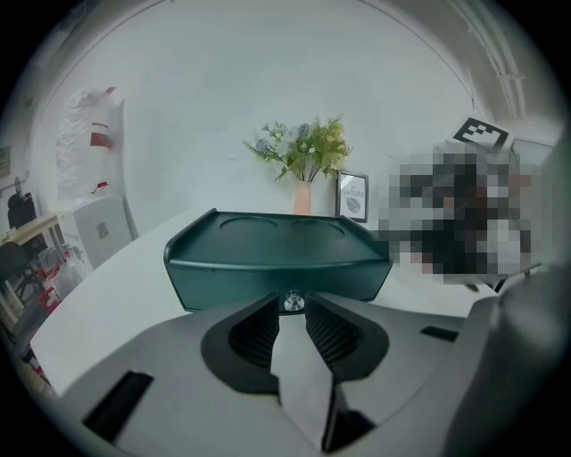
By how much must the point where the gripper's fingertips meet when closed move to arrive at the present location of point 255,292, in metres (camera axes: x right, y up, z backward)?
(-0.040, -0.012, -0.015)

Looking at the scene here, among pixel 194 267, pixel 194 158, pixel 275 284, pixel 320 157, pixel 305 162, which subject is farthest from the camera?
pixel 194 158

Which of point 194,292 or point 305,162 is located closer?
point 194,292

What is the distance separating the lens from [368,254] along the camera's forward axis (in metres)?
0.14

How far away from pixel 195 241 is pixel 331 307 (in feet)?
0.47

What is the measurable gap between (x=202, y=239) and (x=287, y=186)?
417mm

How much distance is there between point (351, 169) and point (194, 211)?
64.6 centimetres

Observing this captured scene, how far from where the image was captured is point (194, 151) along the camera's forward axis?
1.340 ft

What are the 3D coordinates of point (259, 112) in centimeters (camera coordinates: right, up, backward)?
(-10.2, 40.7, -38.9)

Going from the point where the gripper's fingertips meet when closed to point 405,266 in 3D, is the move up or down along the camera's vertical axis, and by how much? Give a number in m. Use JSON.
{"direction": "down", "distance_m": 0.037}

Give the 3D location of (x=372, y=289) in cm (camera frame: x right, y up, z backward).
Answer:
(10.5, -7.8, -14.3)

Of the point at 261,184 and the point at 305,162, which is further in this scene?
the point at 261,184

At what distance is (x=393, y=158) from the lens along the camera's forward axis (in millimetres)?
496

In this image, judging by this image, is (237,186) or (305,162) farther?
(237,186)

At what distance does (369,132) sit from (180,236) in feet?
2.28

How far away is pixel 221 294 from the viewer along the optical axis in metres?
0.12

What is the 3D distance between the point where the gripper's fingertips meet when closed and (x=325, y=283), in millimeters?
37

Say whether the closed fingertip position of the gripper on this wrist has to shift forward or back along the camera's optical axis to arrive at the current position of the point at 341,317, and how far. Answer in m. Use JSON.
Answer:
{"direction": "back", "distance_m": 0.044}

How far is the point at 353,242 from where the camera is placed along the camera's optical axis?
0.541 ft

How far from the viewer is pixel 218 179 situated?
462 millimetres

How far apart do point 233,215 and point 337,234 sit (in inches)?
6.62

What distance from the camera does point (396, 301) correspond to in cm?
15.9

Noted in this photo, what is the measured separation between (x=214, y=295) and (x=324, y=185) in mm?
514

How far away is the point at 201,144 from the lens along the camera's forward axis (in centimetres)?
40.2

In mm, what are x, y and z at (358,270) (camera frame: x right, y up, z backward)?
(76, -48, -133)

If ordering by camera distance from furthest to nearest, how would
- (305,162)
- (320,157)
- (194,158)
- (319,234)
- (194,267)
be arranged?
(194,158)
(305,162)
(320,157)
(319,234)
(194,267)

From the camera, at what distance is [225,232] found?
0.521ft
